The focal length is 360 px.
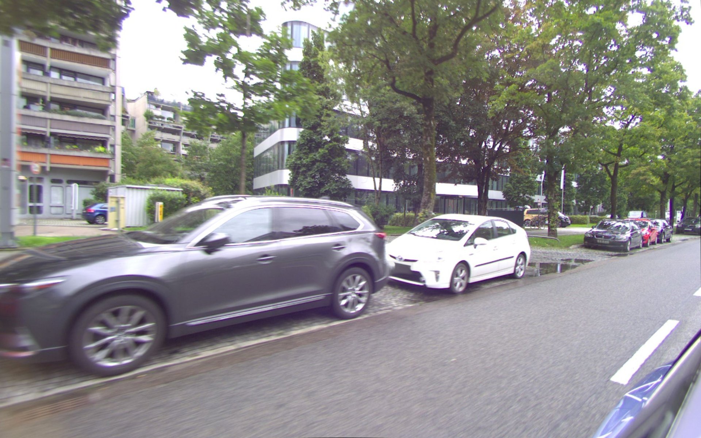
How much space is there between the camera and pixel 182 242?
12.6ft

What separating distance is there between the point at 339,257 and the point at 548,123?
17.2m

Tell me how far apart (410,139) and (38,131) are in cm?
3017

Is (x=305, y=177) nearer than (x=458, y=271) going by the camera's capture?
No

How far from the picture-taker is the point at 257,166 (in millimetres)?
45349

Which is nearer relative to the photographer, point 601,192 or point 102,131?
point 102,131

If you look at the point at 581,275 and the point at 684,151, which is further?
the point at 684,151

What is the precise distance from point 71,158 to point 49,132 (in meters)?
2.50

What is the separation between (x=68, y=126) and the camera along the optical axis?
2991 cm

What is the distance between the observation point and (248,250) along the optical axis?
166 inches

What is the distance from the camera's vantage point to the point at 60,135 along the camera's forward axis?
1215 inches

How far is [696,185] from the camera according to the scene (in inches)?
1526

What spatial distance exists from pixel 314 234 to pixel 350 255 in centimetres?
65

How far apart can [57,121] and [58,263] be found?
1356 inches

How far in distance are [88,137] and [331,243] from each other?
112 ft

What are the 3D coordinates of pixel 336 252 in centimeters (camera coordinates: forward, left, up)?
(497, 13, -50)

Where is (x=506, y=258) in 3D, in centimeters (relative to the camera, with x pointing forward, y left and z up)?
(836, -372, -98)

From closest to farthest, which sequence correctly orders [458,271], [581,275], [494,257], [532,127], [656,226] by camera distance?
[458,271]
[494,257]
[581,275]
[656,226]
[532,127]

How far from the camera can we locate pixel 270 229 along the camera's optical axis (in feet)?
15.1

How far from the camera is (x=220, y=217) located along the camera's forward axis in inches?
163

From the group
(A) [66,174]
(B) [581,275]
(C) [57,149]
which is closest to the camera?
(B) [581,275]

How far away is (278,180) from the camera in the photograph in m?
30.1

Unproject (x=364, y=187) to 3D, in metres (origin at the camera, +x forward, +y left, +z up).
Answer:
(33.91, -1.78, 2.50)
